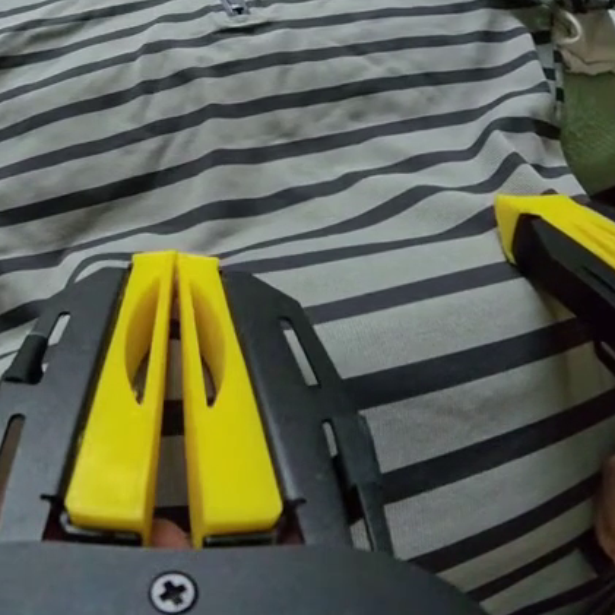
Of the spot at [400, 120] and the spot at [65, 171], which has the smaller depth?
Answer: The spot at [65, 171].
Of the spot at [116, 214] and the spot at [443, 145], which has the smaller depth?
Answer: The spot at [116, 214].
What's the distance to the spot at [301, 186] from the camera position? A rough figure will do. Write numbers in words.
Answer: Two hundred thirty-six millimetres.
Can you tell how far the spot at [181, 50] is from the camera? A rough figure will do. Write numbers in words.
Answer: Two hundred twenty-nine millimetres.
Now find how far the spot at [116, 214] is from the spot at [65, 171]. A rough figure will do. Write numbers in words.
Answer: Forty-four millimetres.
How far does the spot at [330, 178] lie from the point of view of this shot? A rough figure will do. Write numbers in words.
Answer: Two hundred forty millimetres.
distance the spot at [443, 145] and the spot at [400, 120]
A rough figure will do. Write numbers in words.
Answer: Thirty-one millimetres.
